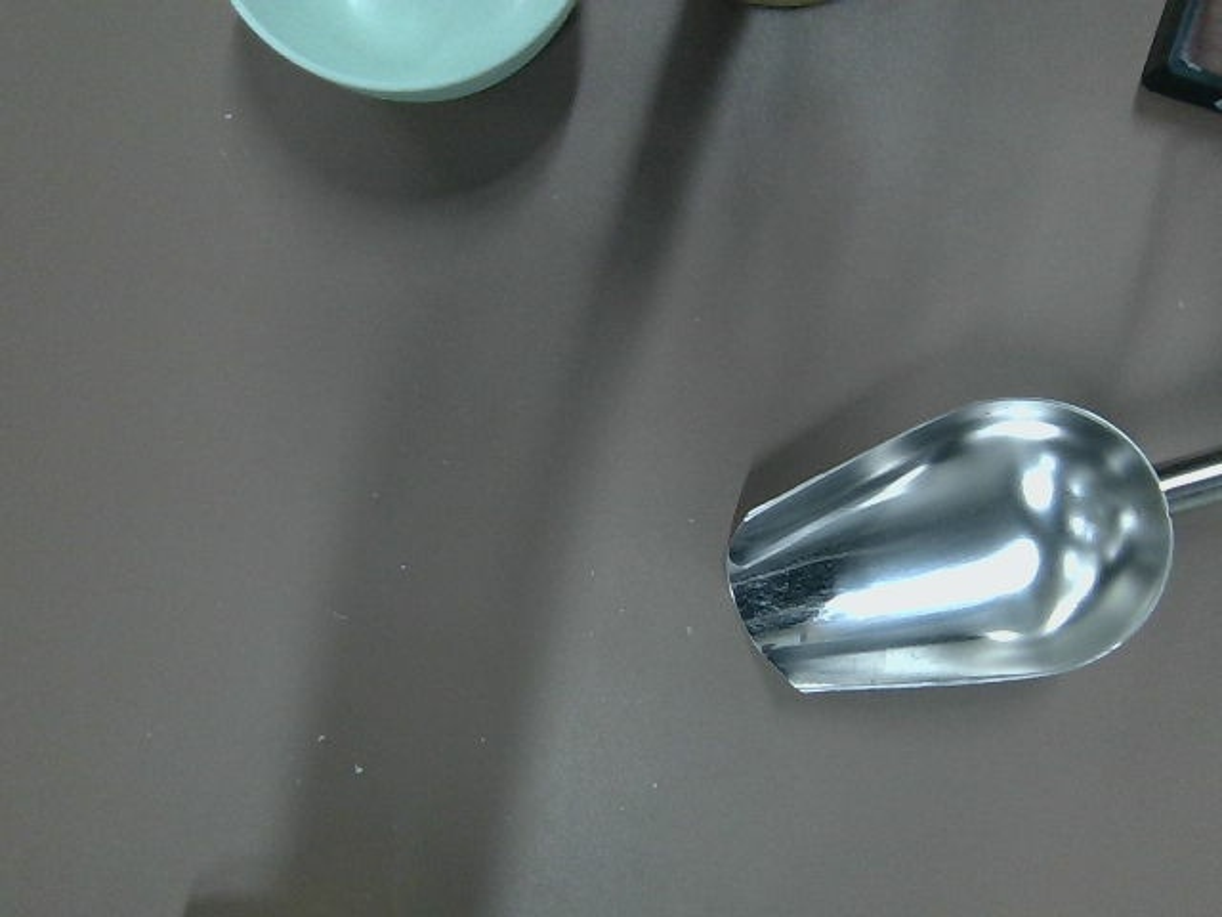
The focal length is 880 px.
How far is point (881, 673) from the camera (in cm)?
33.1
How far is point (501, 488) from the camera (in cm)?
34.6
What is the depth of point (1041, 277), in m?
0.336
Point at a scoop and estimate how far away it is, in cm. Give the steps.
Location: (990, 545)
Opposite edges: (729, 560), (1170, 528)
Size in the image = √((1170 - 729)² + (560 - 528)²) = 442 px
Actual size ≈ 15.0 cm
Depth = focal length × actual size / size in the image = 880 × 15.0 / 442 = 29.9 cm
